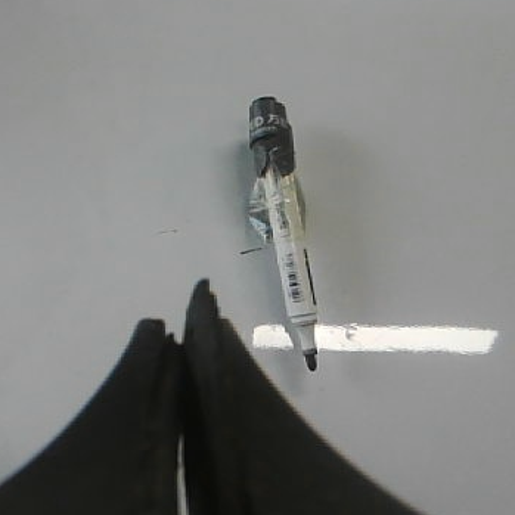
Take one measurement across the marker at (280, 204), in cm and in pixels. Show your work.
Actual span: about 12.8 cm
Edges: (264, 97), (303, 354)
Span in the image = sqrt((303 - 264)^2 + (354 - 97)^2) = 260 px
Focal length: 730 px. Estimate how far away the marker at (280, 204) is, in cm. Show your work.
Distance = focal length * actual span / span in the image = 730 * 12.8 / 260 = 35.9 cm
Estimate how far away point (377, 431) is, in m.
0.356
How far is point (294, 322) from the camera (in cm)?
35.1
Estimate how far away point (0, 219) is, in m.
0.381
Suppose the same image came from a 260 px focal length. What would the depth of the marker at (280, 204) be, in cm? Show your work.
Distance = focal length * actual span / span in the image = 260 * 12.8 / 260 = 12.8 cm
